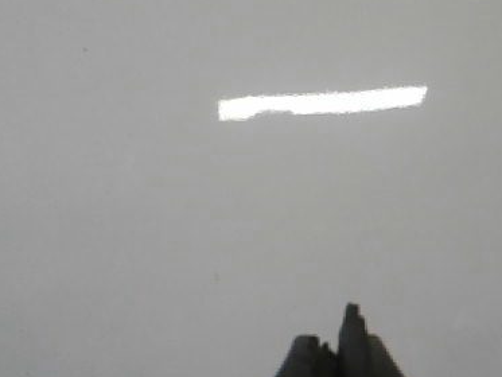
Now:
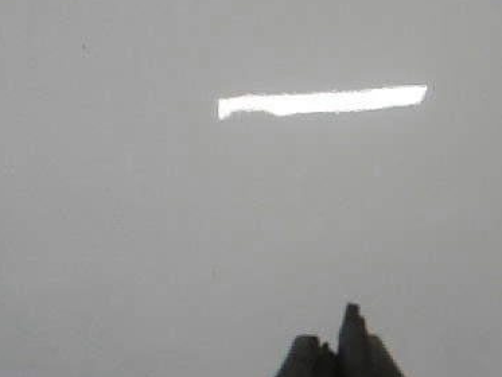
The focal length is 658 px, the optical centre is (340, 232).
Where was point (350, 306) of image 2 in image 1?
[350, 306]
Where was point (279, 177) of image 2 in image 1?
[279, 178]
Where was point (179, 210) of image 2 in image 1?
[179, 212]
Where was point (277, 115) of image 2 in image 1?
[277, 116]
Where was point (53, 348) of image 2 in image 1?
[52, 349]
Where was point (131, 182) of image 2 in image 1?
[130, 183]
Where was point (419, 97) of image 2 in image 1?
[419, 98]
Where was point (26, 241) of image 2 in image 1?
[25, 243]
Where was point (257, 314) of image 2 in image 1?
[257, 316]
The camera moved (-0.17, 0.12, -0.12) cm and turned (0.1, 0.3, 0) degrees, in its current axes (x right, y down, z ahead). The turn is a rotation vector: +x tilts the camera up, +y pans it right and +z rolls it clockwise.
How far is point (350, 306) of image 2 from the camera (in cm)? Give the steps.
Same point in image 1: (350, 306)
Lens distortion: small
With the camera's turn undone = (350, 306) rotated by (-0.1, -0.3, 0) degrees = (347, 307)
Shift in x = 347 − 350 = -3 px, too small to triangulate
Depth by eye ≈ 35.7 cm
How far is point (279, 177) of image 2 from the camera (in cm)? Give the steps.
Same point in image 1: (279, 178)
Lens distortion: small
With the camera's turn undone = (279, 178) rotated by (-0.1, -0.3, 0) degrees = (276, 179)
Shift in x = 276 − 279 = -3 px, too small to triangulate
Depth by eye ≈ 34.1 cm
